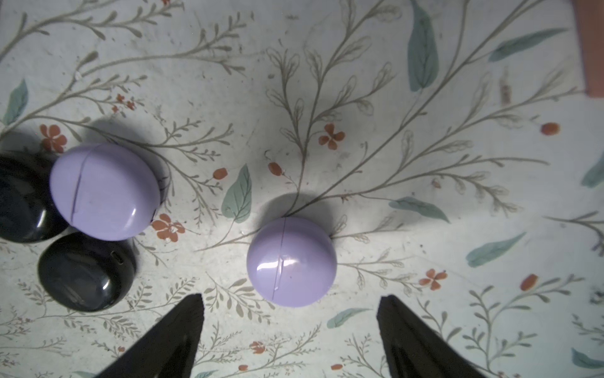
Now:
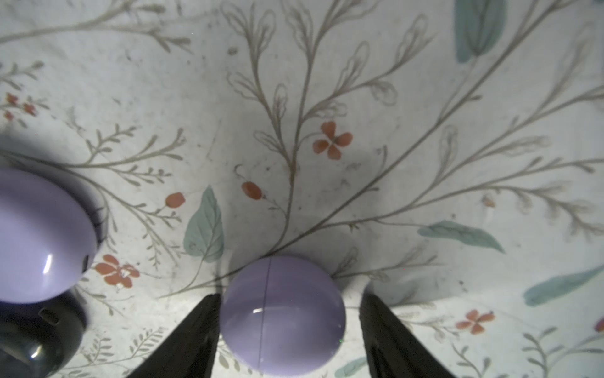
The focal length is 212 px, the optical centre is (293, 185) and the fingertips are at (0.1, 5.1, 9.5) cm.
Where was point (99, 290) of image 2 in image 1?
[151, 243]
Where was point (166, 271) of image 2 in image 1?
[205, 229]
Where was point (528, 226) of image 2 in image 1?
[464, 203]
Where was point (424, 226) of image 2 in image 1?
[393, 201]
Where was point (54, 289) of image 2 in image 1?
[134, 230]
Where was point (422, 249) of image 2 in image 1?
[392, 217]
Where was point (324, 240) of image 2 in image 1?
[324, 208]
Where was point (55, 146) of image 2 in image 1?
[142, 131]
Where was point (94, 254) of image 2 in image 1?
[157, 210]
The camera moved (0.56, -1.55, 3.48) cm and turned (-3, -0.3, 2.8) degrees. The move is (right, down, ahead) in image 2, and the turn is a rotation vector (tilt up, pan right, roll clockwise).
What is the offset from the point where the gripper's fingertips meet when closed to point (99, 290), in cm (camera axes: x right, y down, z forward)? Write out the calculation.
Same point in image 1: (151, 243)
Lens distortion: small
Corrected for the turn = (151, 243) rotated by (3, 0.3, -2.8) degrees = (157, 238)
Parallax in x = 157 − 99 = 58 px
Pixels from centre = 157 − 293 = -136 px
Depth = (focal length × move right − pixels from centre × move ahead) / parallax = (212 × 0.56 − (-136) × 3.48) / 58 = (118.72 − (-473.28)) / 58 = 592 / 58 = 10.2 cm
Right of the camera ≈ -9.3 cm
Down from the camera ≈ 4.7 cm
Offset = (right, down, depth) − fingertips = (-9.3, 4.7, 10.2) − (0.1, 5.1, 9.5) = (-9.4, -0.4, 0.7) cm
Between the fingers? no
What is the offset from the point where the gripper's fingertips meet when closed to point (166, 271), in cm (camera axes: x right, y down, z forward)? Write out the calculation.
Same point in image 1: (205, 229)
Lens distortion: small
Corrected for the turn = (205, 229) rotated by (3, 0.3, -2.8) degrees = (209, 222)
Parallax in y = 222 − 271 = -49 px
Pixels from centre = 222 − 185 = 37 px
Depth = (focal length × move down − pixels from centre × move ahead) / parallax = (212 × (-1.55) − 37 × 3.48) / (-49) = (-328.6 − 128.76) / (-49) = -457.36 / (-49) = 9.3 cm
Right of the camera ≈ -5.6 cm
Down from the camera ≈ 3.6 cm
Offset = (right, down, depth) − fingertips = (-5.6, 3.6, 9.3) − (0.1, 5.1, 9.5) = (-5.7, -1.5, -0.2) cm
Between the fingers? no
